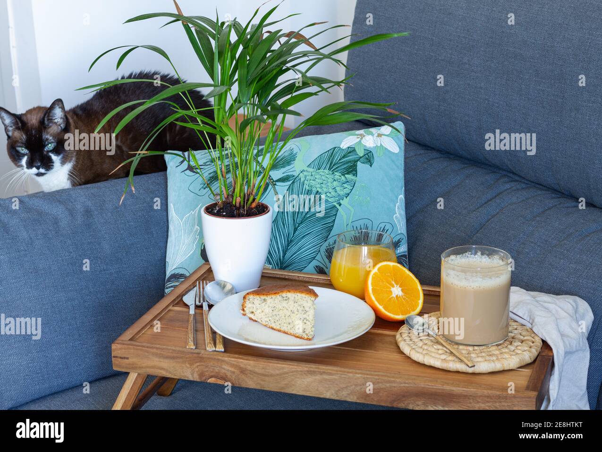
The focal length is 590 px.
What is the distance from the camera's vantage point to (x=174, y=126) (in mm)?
1564

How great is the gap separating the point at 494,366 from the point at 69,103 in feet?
5.15

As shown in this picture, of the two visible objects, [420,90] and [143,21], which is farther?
[143,21]

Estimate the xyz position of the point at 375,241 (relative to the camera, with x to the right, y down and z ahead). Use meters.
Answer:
(0.14, 0.03, 1.08)

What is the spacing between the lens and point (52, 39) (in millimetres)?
1784

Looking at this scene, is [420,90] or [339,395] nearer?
[339,395]

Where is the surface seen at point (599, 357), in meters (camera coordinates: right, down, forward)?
(0.53, 0.23, 1.04)

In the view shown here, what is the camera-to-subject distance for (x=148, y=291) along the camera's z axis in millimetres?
1269

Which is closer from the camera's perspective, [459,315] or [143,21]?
[459,315]

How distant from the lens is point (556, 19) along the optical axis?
1.13 meters

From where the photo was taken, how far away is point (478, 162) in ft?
4.59

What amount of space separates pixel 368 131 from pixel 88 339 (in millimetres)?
745

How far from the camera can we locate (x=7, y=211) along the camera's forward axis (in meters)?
1.14

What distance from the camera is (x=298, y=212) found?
1.29 metres

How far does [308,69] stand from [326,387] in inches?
20.9

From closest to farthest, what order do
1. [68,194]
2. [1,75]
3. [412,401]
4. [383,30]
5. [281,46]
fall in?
[412,401] < [281,46] < [68,194] < [383,30] < [1,75]

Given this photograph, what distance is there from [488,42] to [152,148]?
2.85 feet

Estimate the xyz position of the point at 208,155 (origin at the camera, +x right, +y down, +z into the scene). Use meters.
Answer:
(-0.21, -0.16, 1.34)

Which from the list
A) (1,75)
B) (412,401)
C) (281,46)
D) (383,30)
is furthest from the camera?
(1,75)

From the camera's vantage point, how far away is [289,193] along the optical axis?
1.30 metres

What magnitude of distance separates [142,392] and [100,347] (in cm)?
17

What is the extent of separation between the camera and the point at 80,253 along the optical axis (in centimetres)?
118

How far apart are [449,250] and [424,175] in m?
0.57
